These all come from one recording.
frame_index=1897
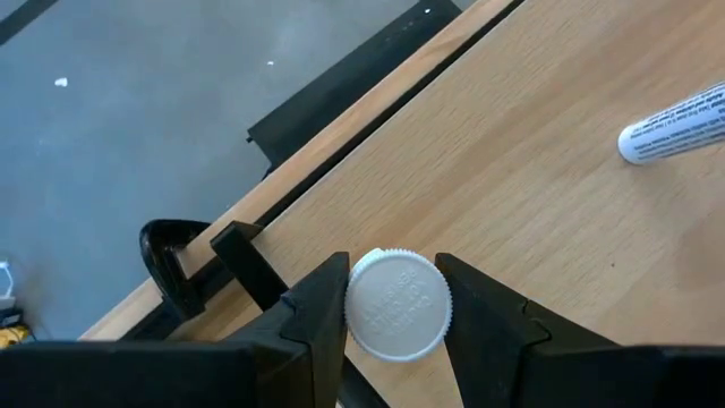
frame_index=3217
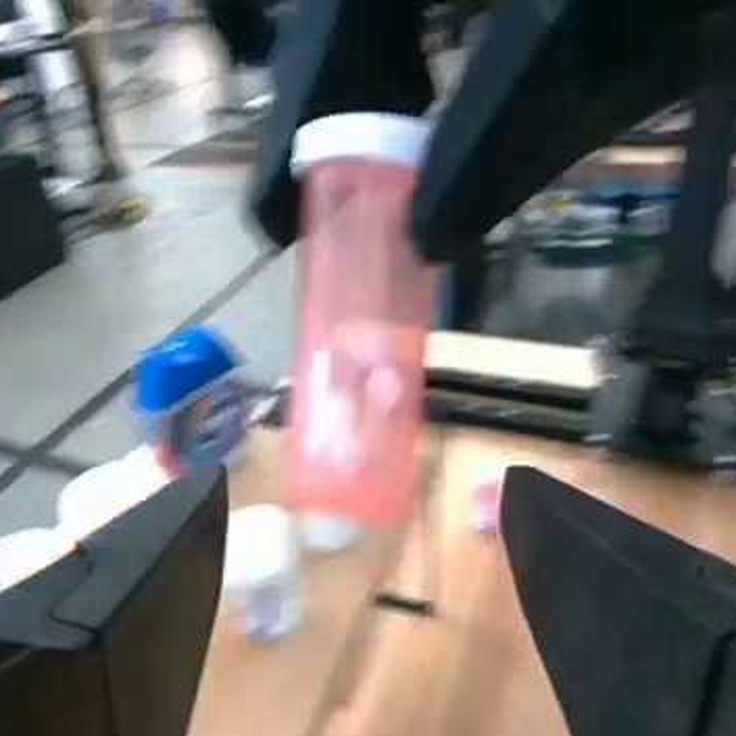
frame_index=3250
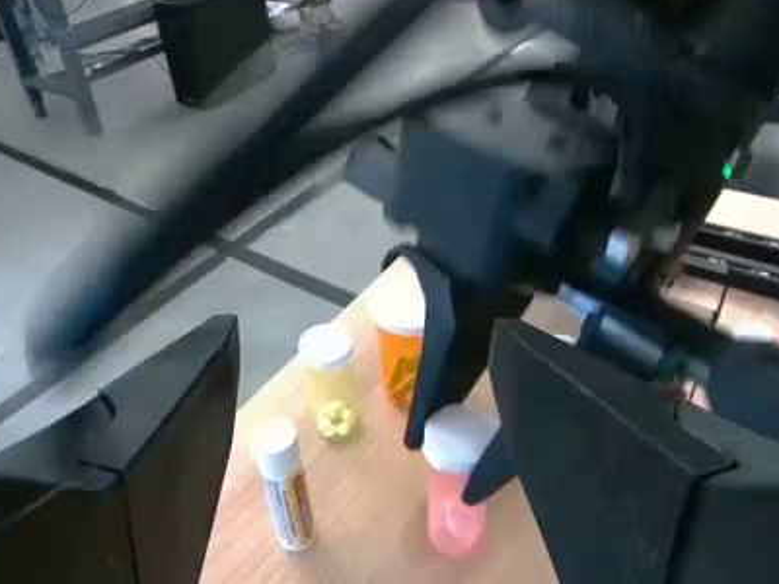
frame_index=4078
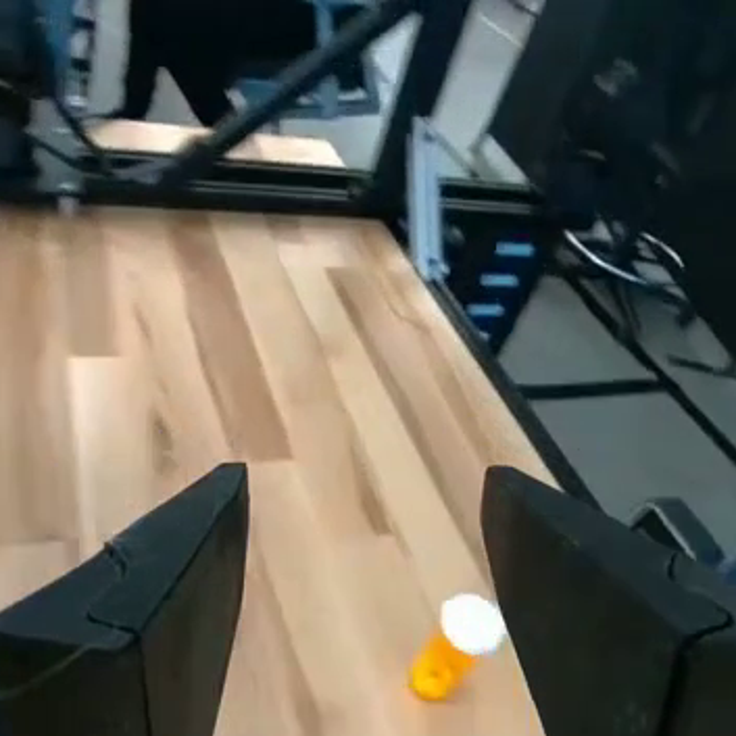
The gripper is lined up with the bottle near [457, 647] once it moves five centimetres to the right and sixteen centimetres down.
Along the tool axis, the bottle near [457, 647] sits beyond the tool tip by fifteen centimetres.
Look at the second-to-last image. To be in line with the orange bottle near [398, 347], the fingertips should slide three centimetres to the right.
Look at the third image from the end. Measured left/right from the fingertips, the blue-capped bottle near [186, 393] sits nine centimetres to the left.
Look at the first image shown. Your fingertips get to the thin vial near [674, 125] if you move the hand nine centimetres to the right, four centimetres up and three centimetres forward.
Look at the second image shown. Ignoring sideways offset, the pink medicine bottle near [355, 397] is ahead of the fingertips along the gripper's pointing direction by three centimetres.
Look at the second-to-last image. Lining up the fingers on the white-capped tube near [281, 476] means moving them three centimetres to the left and twelve centimetres down.
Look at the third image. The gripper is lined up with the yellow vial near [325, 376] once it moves one centimetre to the left and twelve centimetres down.
